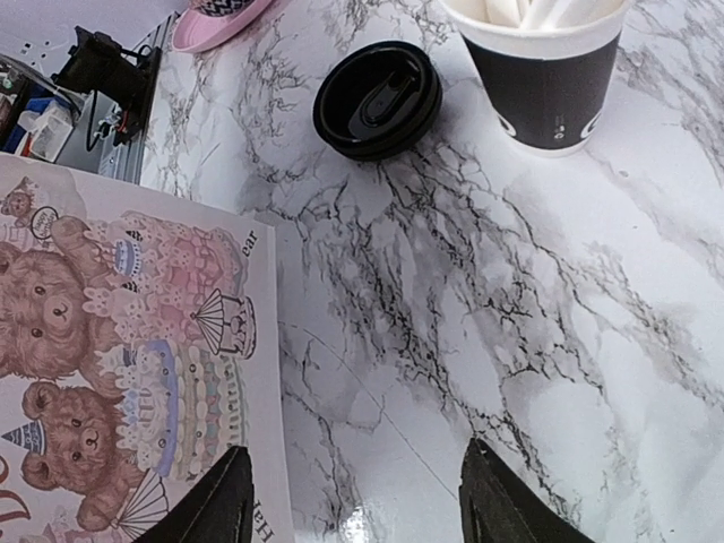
Depth reading at pixel (397, 358)? Answer in cm. Round it. Number only. 22
Pixel (303, 345) — depth? Answer in cm. Round it. Number only. 25
Distance, pixel (303, 345) to pixel (397, 358)? Answer in cm. Round it. Number only. 6
What distance separates pixel (525, 201) from the camera? Answer in cm. Round it. Number only. 21
Find the real distance, not the image one, between pixel (525, 201) and pixel (467, 416). Answer in cm. Round it. Number only. 12
Pixel (522, 272) is how far from the camera? Answer in cm. Round it. Number only. 20
Could you figure out which of pixel (467, 416) and pixel (416, 196) is farther away? pixel (416, 196)
